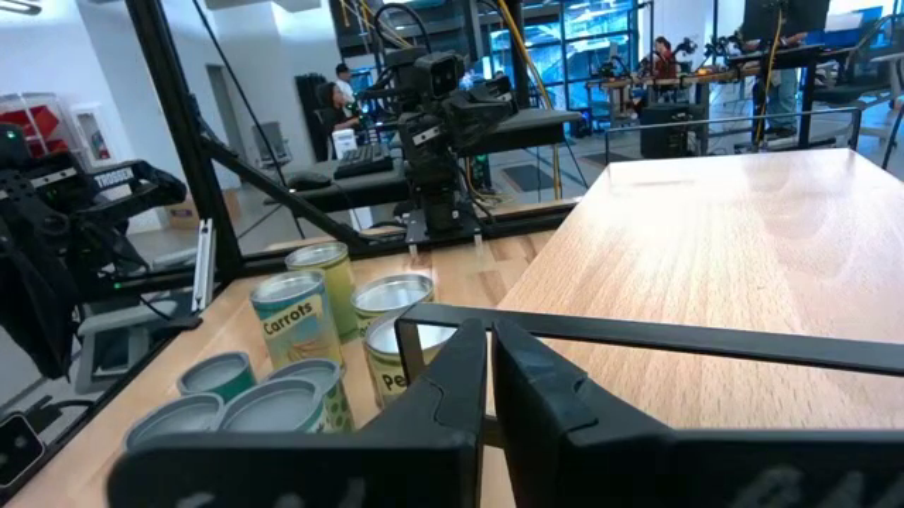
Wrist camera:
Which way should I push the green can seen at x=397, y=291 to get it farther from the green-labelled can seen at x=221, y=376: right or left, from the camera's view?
right
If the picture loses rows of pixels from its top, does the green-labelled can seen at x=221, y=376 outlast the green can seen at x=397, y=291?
yes
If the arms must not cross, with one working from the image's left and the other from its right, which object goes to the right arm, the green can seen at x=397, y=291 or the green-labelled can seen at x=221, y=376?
the green can
